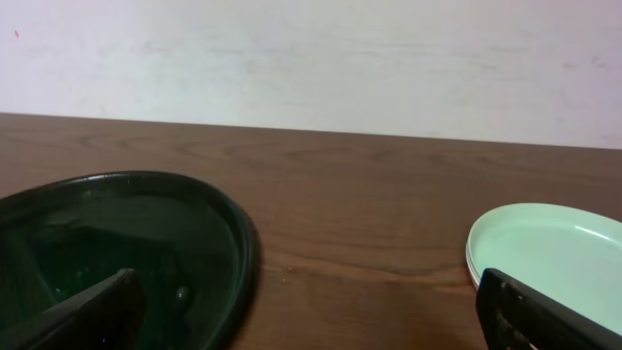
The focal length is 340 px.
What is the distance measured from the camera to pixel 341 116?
62.0 centimetres

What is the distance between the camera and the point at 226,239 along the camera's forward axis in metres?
0.36

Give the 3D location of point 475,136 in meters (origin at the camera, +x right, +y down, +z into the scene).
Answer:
(0.292, -0.067, 0.600)

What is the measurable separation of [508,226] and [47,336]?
0.41 metres

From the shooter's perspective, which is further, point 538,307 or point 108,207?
point 108,207

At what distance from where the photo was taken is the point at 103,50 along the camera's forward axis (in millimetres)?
623

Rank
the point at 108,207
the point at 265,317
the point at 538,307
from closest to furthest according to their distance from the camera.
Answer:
the point at 538,307, the point at 265,317, the point at 108,207

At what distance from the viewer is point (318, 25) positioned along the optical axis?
1.791 feet

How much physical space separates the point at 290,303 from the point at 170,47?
51.4cm

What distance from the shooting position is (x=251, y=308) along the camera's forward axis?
0.29 meters

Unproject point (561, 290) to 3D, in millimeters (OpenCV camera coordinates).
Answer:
(226, 104, 306)

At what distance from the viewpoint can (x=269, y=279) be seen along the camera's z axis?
0.32 m

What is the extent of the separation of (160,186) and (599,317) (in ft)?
1.54

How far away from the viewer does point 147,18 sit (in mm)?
580

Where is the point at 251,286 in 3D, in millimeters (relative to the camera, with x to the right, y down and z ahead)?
(-56, 104, 313)

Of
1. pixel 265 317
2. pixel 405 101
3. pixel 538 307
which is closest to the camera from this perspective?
pixel 538 307

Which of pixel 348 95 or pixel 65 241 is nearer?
pixel 65 241

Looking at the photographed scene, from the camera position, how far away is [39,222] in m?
0.39

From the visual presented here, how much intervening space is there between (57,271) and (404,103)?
0.54m

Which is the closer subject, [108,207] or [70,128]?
[108,207]

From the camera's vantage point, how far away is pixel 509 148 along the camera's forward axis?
571mm

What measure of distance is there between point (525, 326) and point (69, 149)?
2.318 ft

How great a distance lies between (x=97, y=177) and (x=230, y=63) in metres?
0.30
